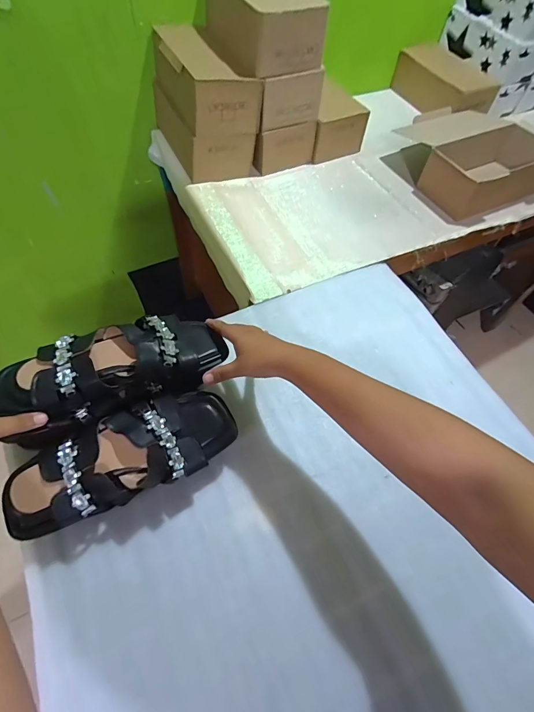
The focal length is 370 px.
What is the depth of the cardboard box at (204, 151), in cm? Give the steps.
Opposite edges: (155, 81), (249, 174)
True span ≈ 31.4 cm
Span in pixels = √((249 - 155)² + (174 - 81)²) = 132 px
Distance = focal length · true span / span in pixels = 370 · 31.4 / 132 = 88.0 cm
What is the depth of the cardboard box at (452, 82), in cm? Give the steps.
Opposite edges: (397, 59), (488, 110)
True span ≈ 30.1 cm
Span in pixels = √((488 - 397)² + (110 - 59)²) = 104 px
Distance = focal length · true span / span in pixels = 370 · 30.1 / 104 = 107.1 cm
